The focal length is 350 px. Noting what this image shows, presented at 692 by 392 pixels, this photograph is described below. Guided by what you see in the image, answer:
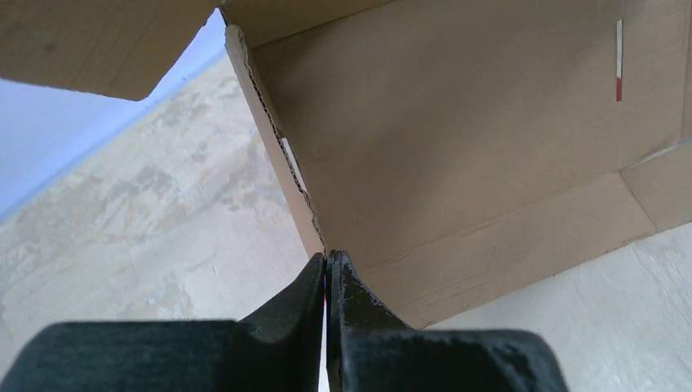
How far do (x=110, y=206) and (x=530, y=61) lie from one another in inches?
17.84

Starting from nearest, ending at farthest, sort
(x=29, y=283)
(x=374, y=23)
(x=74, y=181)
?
(x=374, y=23), (x=29, y=283), (x=74, y=181)

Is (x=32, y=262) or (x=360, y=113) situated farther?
(x=32, y=262)

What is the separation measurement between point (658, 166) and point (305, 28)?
31.8 cm

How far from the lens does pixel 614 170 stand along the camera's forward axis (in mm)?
306

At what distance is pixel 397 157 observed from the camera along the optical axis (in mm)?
261

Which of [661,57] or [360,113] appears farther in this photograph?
[661,57]

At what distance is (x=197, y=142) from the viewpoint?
42.2 cm

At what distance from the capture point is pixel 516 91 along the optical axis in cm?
26.2

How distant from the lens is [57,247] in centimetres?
39.5

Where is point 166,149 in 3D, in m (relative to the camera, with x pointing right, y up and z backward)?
(-0.228, 0.061, -0.428)

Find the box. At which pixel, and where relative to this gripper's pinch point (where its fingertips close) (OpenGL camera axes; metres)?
(457,147), offset (0.089, 0.064, -0.121)

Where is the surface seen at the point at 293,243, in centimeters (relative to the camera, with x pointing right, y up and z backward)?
(-5.7, -4.4, -34.5)

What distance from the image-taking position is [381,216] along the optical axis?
0.27m

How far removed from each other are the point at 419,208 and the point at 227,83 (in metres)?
0.32

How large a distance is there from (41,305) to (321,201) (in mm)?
344

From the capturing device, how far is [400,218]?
276 mm

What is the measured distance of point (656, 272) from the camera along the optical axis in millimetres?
278
